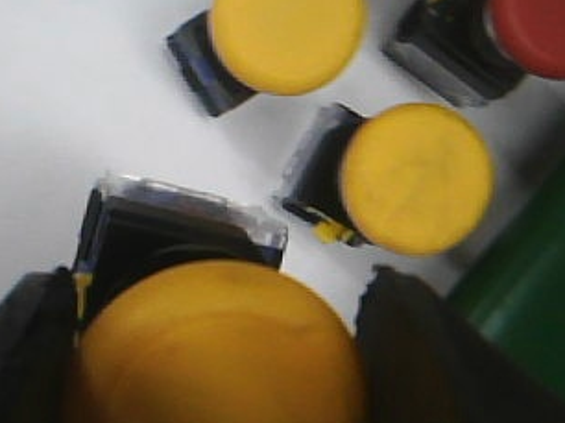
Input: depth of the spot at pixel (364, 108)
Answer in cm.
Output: It's roughly 29.8 cm from the lens.
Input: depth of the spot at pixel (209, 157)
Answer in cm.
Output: It's roughly 28.7 cm from the lens.
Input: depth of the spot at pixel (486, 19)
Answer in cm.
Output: It's roughly 23.5 cm from the lens.
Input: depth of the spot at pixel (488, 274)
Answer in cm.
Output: It's roughly 24.0 cm from the lens.
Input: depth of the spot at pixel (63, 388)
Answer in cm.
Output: It's roughly 11.7 cm from the lens.
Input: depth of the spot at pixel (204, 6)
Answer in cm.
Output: It's roughly 28.4 cm from the lens.
